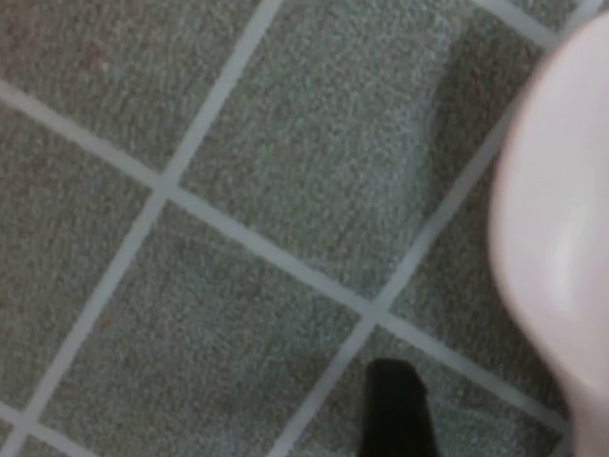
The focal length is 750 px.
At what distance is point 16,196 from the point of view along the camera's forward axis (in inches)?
5.23

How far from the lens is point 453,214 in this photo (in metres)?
0.132

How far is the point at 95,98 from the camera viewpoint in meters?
0.129

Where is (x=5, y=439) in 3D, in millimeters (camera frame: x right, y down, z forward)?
(-58, 41, 143)

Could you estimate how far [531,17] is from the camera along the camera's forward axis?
0.126 meters

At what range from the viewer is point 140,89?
0.129m

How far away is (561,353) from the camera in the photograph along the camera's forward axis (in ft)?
0.408

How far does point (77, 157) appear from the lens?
131mm

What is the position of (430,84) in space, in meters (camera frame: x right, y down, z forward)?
(0.021, -0.024, 0.128)

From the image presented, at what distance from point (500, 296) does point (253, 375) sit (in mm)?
47

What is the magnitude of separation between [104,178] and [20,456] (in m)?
0.057

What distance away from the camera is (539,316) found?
124 mm

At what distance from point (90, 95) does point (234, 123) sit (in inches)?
1.00

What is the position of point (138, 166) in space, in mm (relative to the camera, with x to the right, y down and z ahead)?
(-30, -11, 131)

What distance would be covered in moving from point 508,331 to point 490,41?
51mm

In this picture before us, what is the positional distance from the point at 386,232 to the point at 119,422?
0.204 ft

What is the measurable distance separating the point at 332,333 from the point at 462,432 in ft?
0.100

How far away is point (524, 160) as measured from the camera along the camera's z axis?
0.394 feet
